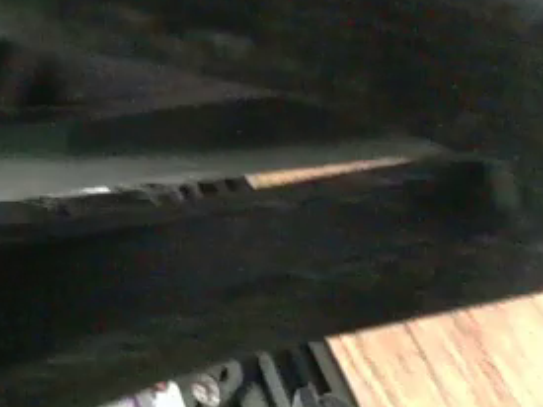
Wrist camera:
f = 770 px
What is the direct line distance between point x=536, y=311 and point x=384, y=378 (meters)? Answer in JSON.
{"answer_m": 0.076}
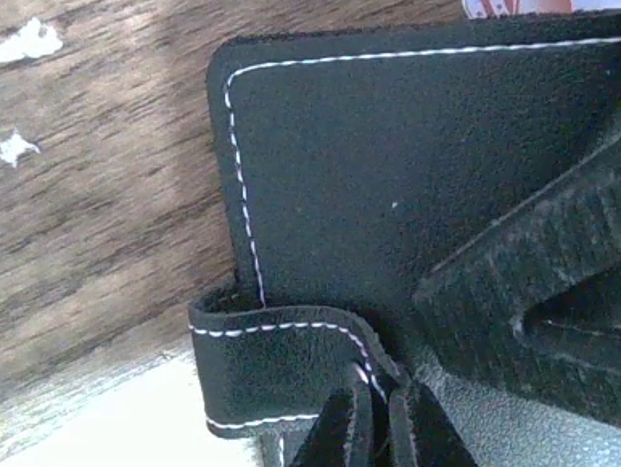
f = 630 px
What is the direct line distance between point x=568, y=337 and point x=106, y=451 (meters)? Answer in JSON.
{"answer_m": 0.083}
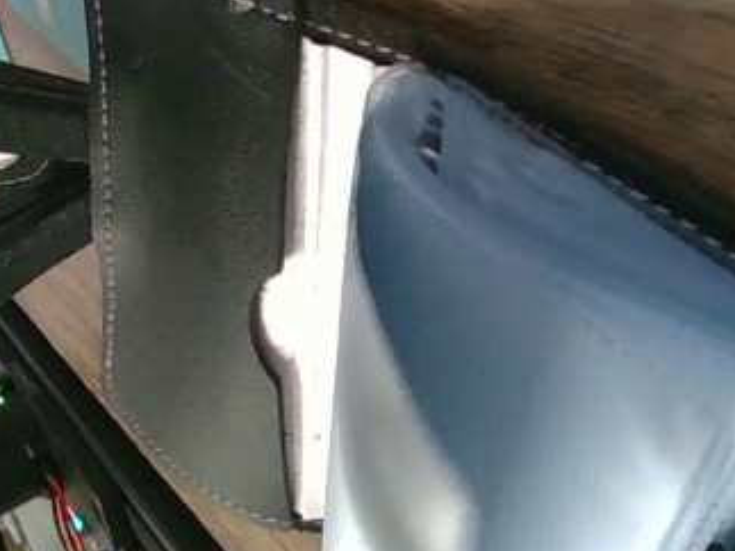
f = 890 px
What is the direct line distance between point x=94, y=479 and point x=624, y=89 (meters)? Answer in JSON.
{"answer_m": 0.353}
